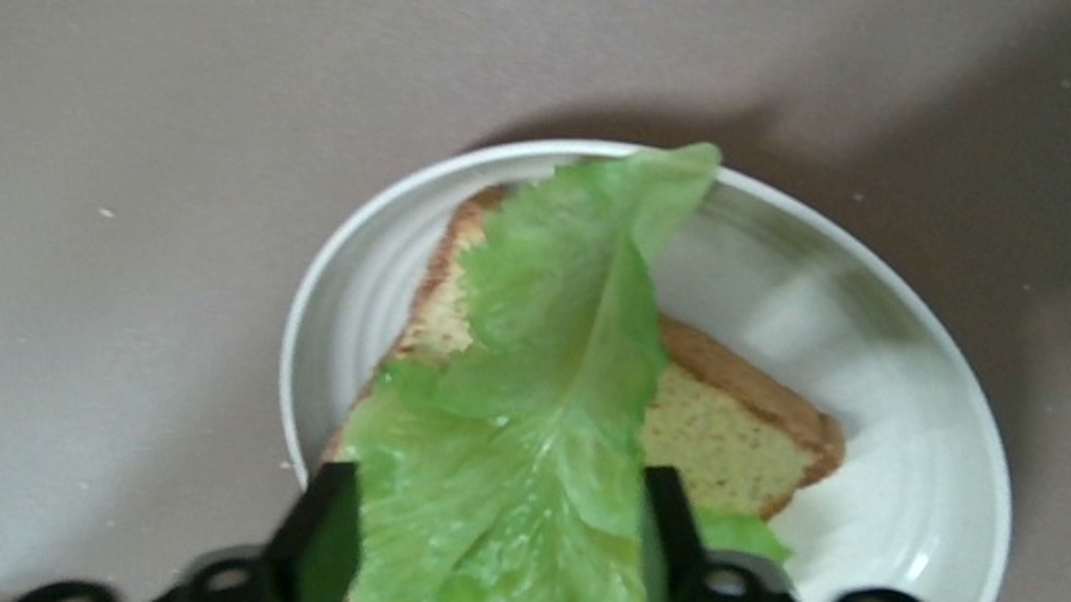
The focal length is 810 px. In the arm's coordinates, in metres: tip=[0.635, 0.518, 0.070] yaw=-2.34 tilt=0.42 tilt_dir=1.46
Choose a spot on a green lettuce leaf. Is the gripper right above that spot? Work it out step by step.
Green lettuce leaf: pixel (530, 438)
Spot straight below the gripper: (553, 421)
Error right in the image: about -0.006 m
Error up in the image: about -0.008 m
Image right, in the arm's axes = (cos(yaw), sin(yaw)) = (cos(-2.34), sin(-2.34)) = (-0.696, -0.718)
Image up, in the arm's axes = (-sin(yaw), cos(yaw)) = (0.718, -0.696)
Move = error right * image right + error up * image up = -0.006 * (-0.696, -0.718) + (-0.008) * (0.718, -0.696) = (-0.002, 0.010) m
Goal = tip + move = (0.635, 0.518) + (-0.002, 0.010) = (0.633, 0.528) m
Length of the move = sqrt((-0.002)^2 + 0.010^2) = 0.010 m
Lined up (within 0.02 m)? 0.010 < 0.02, so yes
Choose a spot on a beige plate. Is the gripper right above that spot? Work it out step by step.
Beige plate: pixel (865, 334)
Spot straight below the gripper: (553, 421)
Error right in the image: about 0.067 m
Error up in the image: about 0.017 m
Image right, in the arm's axes = (cos(yaw), sin(yaw)) = (cos(-2.34), sin(-2.34)) = (-0.696, -0.718)
Image up, in the arm's axes = (-sin(yaw), cos(yaw)) = (0.718, -0.696)
Move = error right * image right + error up * image up = 0.067 * (-0.696, -0.718) + 0.017 * (0.718, -0.696) = (-0.034, -0.060) m
Goal = tip + move = (0.635, 0.518) + (-0.034, -0.060) = (0.601, 0.458) m
Length of the move = sqrt((-0.034)^2 + (-0.060)^2) = 0.069 m
Lined up (within 0.02 m)? 0.069 >= 0.02, so no
